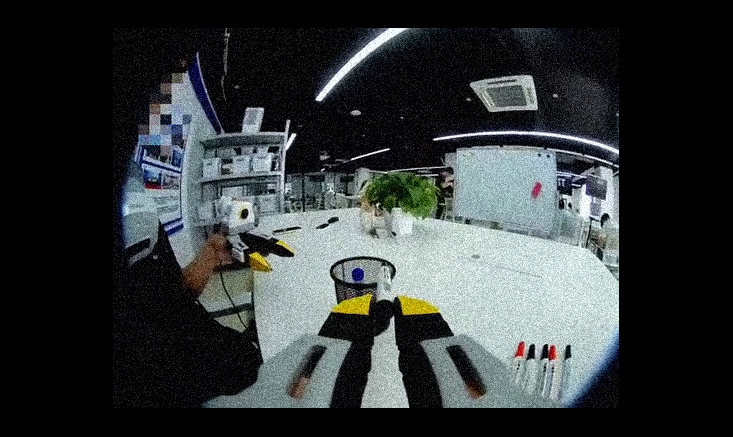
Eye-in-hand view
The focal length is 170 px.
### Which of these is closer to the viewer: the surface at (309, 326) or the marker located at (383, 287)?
marker located at (383, 287)

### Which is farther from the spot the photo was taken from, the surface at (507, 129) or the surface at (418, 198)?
surface at (507, 129)

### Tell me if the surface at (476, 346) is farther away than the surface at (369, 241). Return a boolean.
false

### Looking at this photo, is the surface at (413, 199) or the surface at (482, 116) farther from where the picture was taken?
surface at (482, 116)

